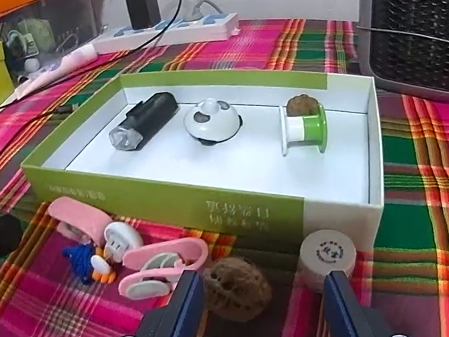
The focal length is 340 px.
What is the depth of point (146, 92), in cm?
30.1
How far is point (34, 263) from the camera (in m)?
0.179
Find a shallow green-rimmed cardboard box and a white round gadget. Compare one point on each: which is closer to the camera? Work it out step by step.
Shallow green-rimmed cardboard box: pixel (194, 196), depth ≈ 17.1 cm
White round gadget: pixel (212, 123), depth ≈ 24.3 cm
Compare the depths: 17.1 < 24.3
Closer: shallow green-rimmed cardboard box
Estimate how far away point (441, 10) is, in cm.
21.9
